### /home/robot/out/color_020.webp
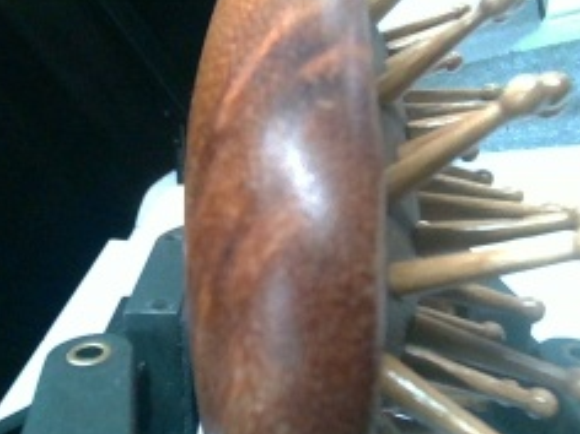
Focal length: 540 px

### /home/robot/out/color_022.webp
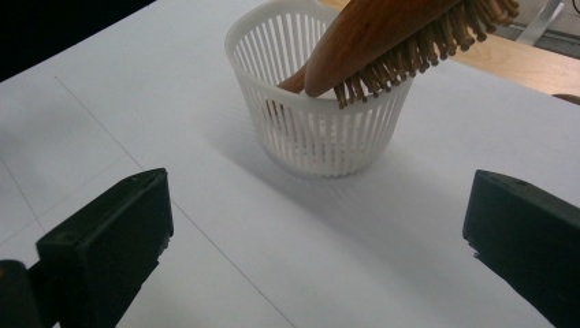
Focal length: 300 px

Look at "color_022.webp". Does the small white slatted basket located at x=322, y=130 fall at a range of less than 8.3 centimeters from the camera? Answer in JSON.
{"answer": false}
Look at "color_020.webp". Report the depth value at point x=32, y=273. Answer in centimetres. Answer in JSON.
{"answer_cm": 118.9}
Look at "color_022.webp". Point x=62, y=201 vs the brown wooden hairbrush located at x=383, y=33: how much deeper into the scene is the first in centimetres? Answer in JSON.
{"answer_cm": 15.7}
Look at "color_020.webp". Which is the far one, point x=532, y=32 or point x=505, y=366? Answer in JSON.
{"answer": "point x=532, y=32"}
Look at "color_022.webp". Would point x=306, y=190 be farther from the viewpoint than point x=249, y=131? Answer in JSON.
{"answer": false}
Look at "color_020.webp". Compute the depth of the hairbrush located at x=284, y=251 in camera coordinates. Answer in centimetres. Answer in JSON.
{"answer_cm": 5.4}
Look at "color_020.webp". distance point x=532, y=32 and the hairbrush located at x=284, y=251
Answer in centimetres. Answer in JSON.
{"answer_cm": 171.5}
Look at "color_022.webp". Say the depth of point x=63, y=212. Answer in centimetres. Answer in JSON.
{"answer_cm": 26.2}
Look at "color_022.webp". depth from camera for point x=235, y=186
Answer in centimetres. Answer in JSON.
{"answer_cm": 25.8}
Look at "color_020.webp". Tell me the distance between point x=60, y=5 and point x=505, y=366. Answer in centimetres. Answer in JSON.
{"answer_cm": 127.8}
